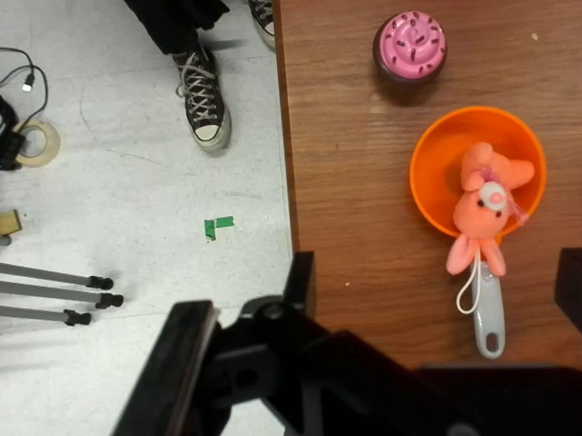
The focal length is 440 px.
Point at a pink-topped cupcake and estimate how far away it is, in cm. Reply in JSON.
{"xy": [413, 45], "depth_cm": 28.2}
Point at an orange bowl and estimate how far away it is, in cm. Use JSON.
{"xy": [437, 170], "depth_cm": 32.0}
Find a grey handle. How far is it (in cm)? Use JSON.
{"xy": [490, 314], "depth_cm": 29.3}
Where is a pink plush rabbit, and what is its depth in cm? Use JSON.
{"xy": [480, 215], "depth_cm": 28.2}
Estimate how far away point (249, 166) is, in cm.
109.2
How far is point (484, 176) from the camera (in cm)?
28.5
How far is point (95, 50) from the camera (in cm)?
110.0
